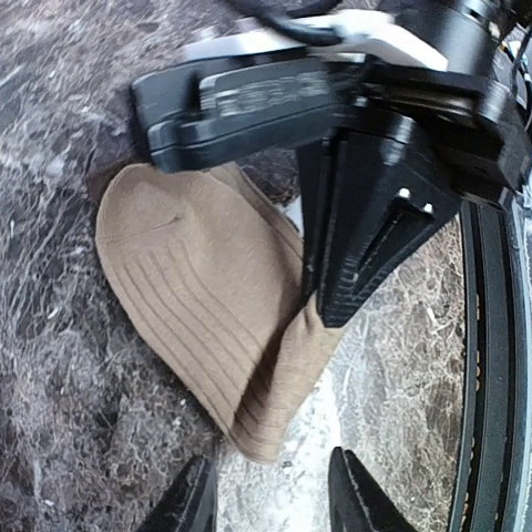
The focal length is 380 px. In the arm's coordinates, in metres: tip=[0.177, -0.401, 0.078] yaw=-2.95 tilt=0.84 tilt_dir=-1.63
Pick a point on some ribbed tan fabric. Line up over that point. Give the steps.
Ribbed tan fabric: pixel (201, 255)
Going straight down, the gripper lands at: (233, 448)
Error right in the picture ~ -0.015 m
Error up in the picture ~ 0.083 m
Picture right, in the arm's axes = (cos(yaw), sin(yaw)) = (cos(-2.95), sin(-2.95)) = (-0.982, -0.190)
Picture up, in the arm's axes = (-sin(yaw), cos(yaw)) = (0.190, -0.982)
Move = error right * picture right + error up * picture up = -0.015 * (-0.982, -0.190) + 0.083 * (0.190, -0.982) = (0.030, -0.079) m
Goal = tip + move = (0.177, -0.401) + (0.030, -0.079) = (0.207, -0.480) m
Distance to move = sqrt(0.030**2 + (-0.079)**2) = 0.085 m
Lined up before moving (within 0.02 m)? 0.085 >= 0.02, so no
